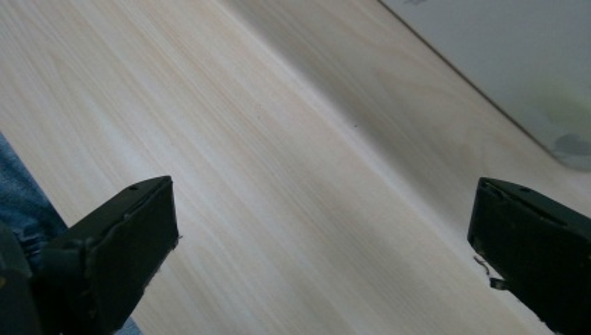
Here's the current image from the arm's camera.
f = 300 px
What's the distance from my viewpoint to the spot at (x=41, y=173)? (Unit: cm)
22cm

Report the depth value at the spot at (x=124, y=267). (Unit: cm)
7cm

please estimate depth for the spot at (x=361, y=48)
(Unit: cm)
22cm

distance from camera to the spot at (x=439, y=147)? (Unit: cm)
21cm

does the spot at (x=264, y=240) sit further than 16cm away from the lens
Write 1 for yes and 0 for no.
1

